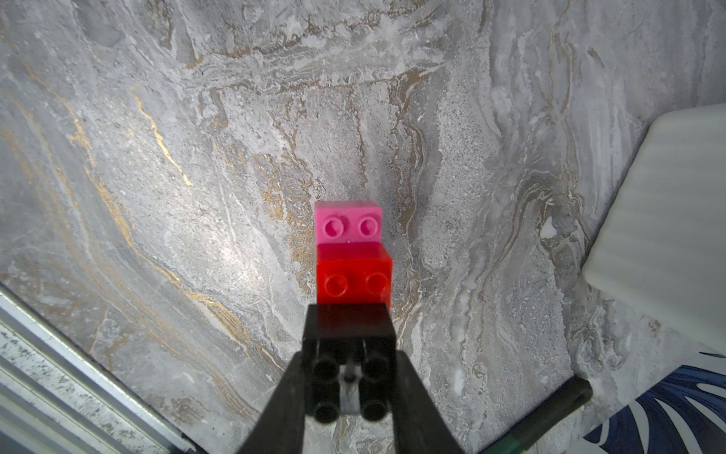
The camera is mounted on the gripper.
Q: I need the width of the red toy block at pixel (354,270).
A: 30 millimeters
Q: Estimate how far the red toy block at pixel (354,270) lies from the pink block at pixel (346,220) in the physical scene.
A: 21 millimeters
